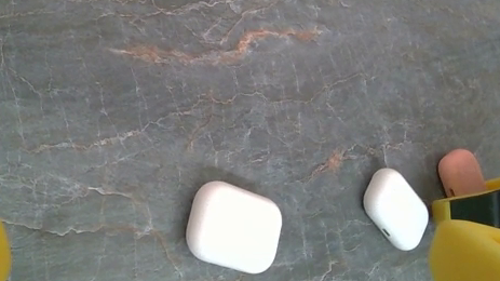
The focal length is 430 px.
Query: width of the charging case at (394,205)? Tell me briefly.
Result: Approximately 6.0 cm.
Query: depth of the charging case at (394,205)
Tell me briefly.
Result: Roughly 31.6 cm.
